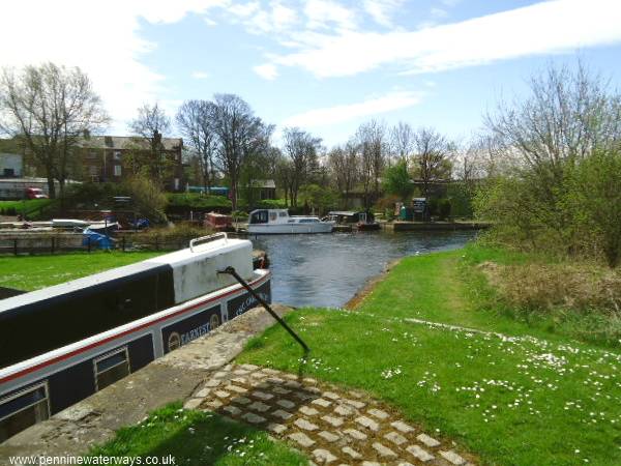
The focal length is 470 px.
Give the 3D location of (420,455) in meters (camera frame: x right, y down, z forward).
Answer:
(1.01, 2.04, 4.30)

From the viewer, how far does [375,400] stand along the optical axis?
532cm

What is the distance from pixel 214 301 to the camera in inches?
372

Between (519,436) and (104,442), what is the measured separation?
13.0 ft

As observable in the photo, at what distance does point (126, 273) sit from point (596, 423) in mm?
6767

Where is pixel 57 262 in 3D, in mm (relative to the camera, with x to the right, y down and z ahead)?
(-13139, 1532, 24266)

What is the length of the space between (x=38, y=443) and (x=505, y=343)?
648 cm

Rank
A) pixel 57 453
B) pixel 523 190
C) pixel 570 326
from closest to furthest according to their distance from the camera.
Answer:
pixel 57 453
pixel 570 326
pixel 523 190

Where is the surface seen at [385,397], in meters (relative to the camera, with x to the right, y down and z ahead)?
(0.86, 1.88, 5.36)

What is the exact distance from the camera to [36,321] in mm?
6332

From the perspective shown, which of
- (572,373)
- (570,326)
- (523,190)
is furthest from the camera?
(523,190)

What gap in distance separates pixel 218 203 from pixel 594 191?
51.7 meters

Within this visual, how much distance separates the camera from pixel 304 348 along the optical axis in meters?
6.79

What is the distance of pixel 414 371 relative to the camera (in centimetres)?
609

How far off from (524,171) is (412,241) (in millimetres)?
25129

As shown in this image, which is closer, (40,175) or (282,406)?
(282,406)

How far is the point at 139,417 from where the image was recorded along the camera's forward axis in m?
4.65

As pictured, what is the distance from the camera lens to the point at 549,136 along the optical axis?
1869 centimetres

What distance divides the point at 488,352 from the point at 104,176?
3051 inches

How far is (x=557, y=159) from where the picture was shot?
18.3 metres

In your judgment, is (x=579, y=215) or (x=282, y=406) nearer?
(x=282, y=406)

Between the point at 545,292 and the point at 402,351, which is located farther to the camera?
the point at 545,292

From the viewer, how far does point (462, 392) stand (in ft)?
18.1
